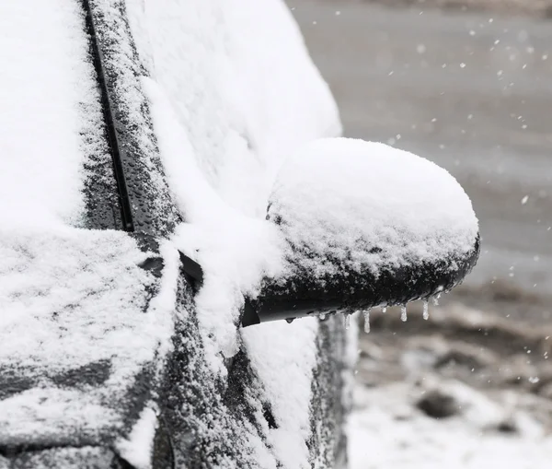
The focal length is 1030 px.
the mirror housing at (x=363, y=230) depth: 1039 mm.
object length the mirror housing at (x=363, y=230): 250 mm.
